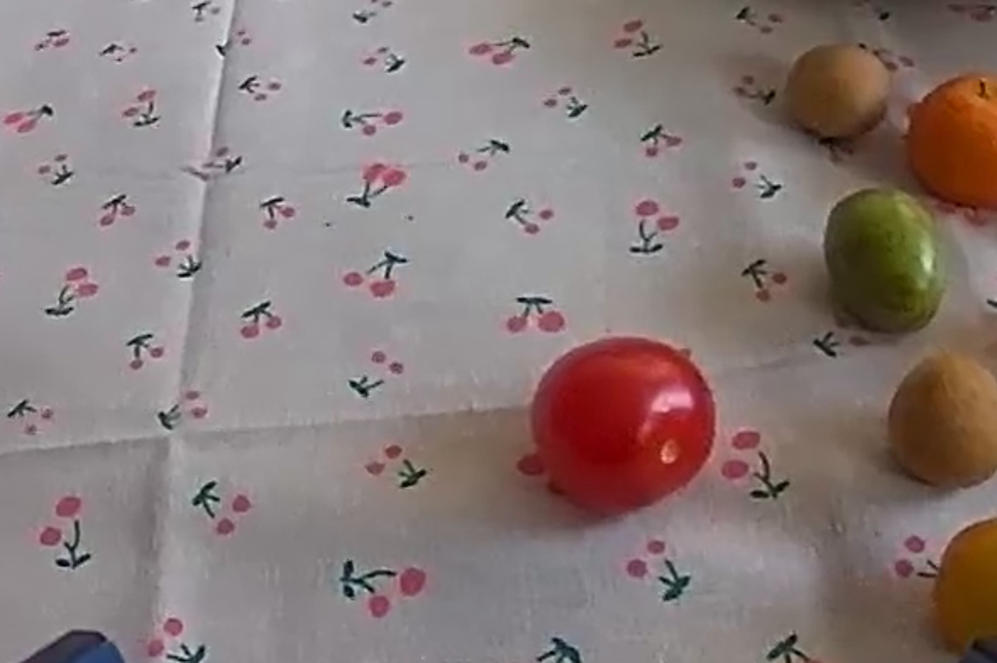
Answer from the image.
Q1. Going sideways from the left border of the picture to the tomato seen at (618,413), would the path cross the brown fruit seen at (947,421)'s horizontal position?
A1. No

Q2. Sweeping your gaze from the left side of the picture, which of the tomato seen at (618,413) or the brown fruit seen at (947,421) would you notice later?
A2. The brown fruit

